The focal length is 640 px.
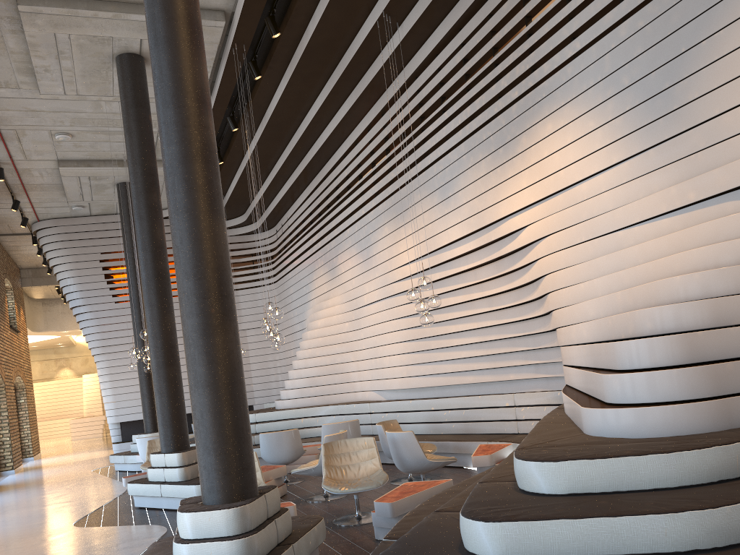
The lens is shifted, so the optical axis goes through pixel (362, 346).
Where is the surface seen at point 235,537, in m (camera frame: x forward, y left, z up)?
(3.94, 0.79, -1.18)

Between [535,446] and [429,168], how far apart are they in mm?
5422

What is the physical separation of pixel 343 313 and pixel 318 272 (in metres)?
1.72

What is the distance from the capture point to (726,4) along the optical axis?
13.8 ft

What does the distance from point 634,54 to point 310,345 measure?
8.20 m

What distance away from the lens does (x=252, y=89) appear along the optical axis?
33.1 feet

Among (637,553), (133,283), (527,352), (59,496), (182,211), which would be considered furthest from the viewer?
(133,283)

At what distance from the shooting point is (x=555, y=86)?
5.84 m

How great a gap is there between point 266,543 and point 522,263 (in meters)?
4.19

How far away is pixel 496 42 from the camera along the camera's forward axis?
6696 mm

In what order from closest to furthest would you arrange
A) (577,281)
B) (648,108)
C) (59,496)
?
(648,108), (577,281), (59,496)

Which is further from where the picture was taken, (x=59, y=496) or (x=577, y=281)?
(x=59, y=496)

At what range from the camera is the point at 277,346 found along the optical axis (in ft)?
34.1

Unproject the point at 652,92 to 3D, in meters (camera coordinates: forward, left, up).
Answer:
(4.84, -2.21, 1.93)

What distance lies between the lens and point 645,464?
2945mm

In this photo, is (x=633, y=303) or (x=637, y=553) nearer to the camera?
(x=637, y=553)

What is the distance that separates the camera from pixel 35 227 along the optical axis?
15.9 m

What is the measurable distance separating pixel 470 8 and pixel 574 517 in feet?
20.2

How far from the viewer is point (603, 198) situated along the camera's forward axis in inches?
214

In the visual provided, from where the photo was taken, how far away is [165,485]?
7.99 meters

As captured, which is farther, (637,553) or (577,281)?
(577,281)

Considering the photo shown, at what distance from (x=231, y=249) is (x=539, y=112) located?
12.0 meters

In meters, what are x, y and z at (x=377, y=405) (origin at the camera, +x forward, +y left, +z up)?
(10.23, -0.24, -0.94)
